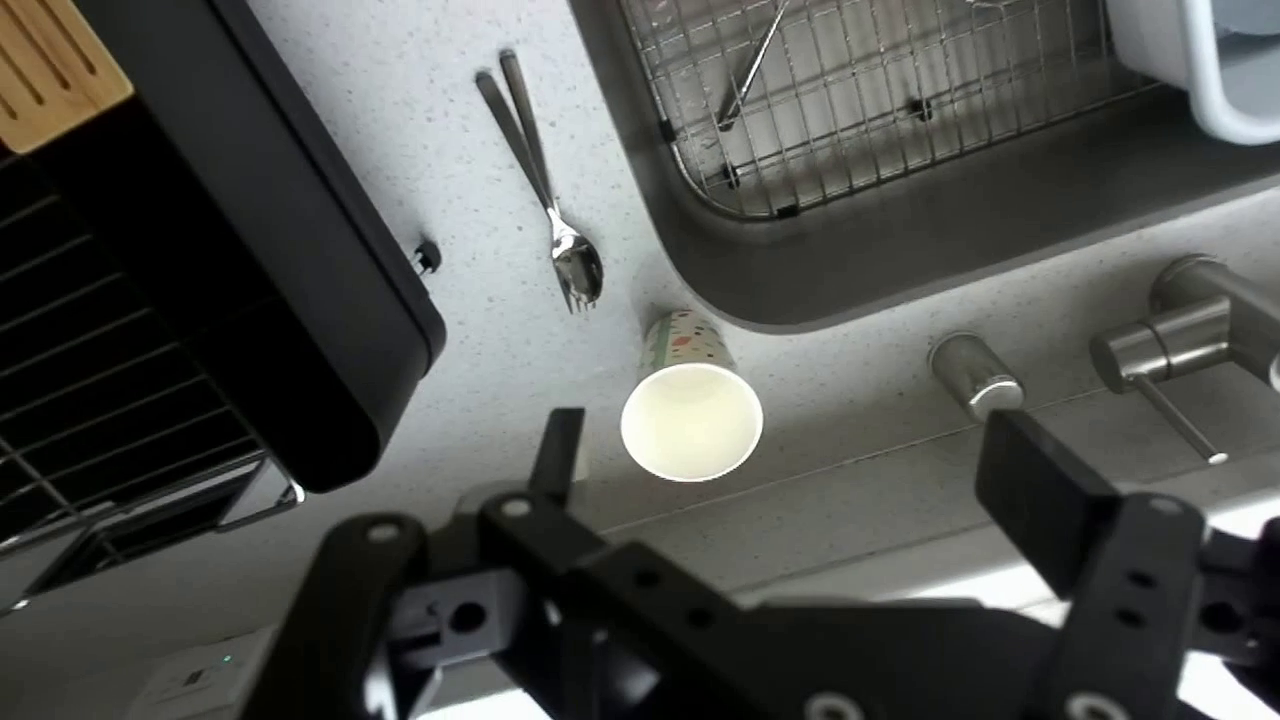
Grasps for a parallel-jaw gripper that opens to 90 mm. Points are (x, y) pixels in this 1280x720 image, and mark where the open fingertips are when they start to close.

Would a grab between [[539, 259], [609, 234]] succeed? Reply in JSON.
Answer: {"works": true}

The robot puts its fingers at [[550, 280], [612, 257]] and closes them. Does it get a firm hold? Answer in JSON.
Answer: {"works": true}

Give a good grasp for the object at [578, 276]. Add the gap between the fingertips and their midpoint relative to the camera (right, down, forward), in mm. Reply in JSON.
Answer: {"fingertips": [[535, 268], [615, 231]], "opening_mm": 63, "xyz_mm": [-50, -79, 514]}

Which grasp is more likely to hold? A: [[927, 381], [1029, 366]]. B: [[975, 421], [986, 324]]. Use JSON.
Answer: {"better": "A", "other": "blocked"}

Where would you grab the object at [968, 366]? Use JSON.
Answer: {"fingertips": [[924, 391], [1027, 352]]}

